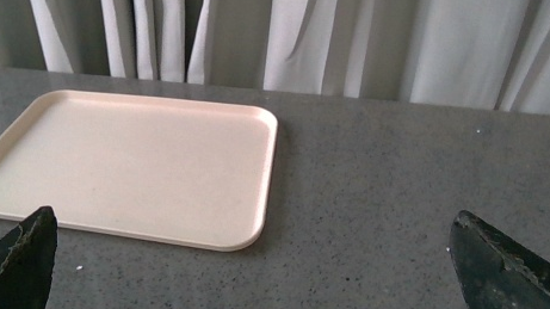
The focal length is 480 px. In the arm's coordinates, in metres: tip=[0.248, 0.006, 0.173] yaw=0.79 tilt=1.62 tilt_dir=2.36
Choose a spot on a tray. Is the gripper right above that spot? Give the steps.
Tray: pixel (119, 165)
Spot straight below the gripper: below the picture
Error right in the picture ≈ -0.116 m
Error up in the picture ≈ 0.350 m
Picture right, in the arm's axes = (cos(yaw), sin(yaw)) = (cos(0.79), sin(0.79)) = (0.704, 0.710)
Picture up, in the arm's axes = (-sin(yaw), cos(yaw)) = (-0.710, 0.704)
Move = error right × picture right + error up × picture up = -0.116 × (0.704, 0.710) + 0.350 × (-0.710, 0.704) = (-0.330, 0.164) m
Target = tip + move = (0.248, 0.006) + (-0.330, 0.164) = (-0.082, 0.170) m
Length of the move = √((-0.330)² + 0.164²) = 0.369 m
Lined up (within 0.02 m)? 0.369 ≥ 0.02, so no
